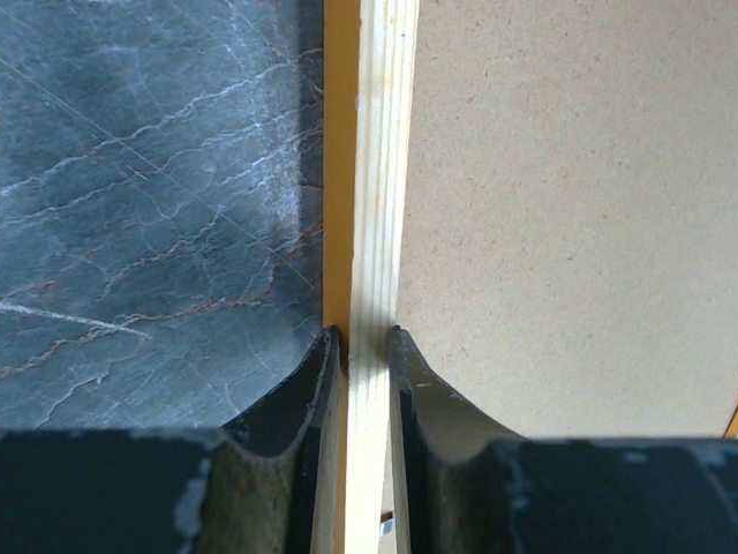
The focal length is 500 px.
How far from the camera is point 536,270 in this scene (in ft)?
0.609

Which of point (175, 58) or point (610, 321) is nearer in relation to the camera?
point (175, 58)

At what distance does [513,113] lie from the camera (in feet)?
0.491

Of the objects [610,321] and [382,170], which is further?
[610,321]

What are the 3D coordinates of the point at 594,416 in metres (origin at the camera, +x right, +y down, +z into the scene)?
(0.117, 0.072, 0.256)

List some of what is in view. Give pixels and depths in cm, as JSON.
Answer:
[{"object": "pale rail", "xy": [371, 173], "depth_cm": 12.4}]

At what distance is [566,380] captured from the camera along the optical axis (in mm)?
228

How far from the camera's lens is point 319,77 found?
0.124 m

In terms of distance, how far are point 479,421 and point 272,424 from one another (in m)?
0.033

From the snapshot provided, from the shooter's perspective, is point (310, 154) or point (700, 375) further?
point (700, 375)

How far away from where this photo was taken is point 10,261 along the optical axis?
108mm

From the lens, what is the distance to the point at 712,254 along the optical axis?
0.804ft

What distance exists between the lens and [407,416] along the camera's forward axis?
0.087m

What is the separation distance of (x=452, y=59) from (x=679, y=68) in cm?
10.1

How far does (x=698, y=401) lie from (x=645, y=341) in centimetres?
10.9

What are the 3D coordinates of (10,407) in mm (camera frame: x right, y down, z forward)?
(-87, 32, 121)

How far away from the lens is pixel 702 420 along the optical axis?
335 millimetres
